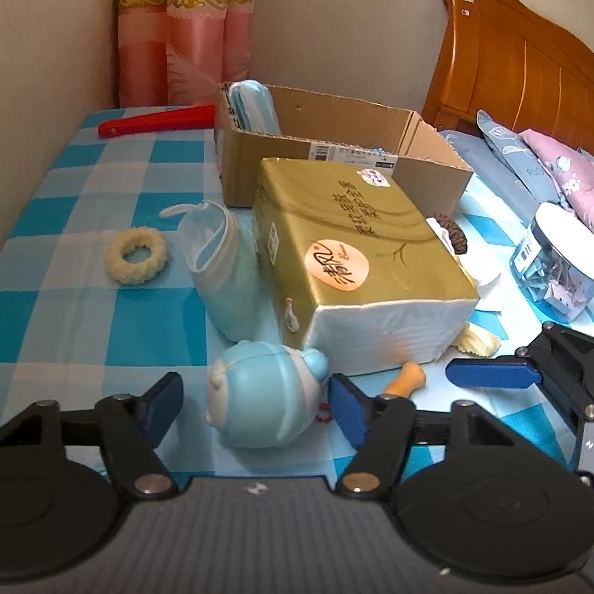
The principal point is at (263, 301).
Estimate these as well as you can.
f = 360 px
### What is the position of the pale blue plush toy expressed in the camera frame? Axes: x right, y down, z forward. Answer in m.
(0.003, 0.035, 0.128)

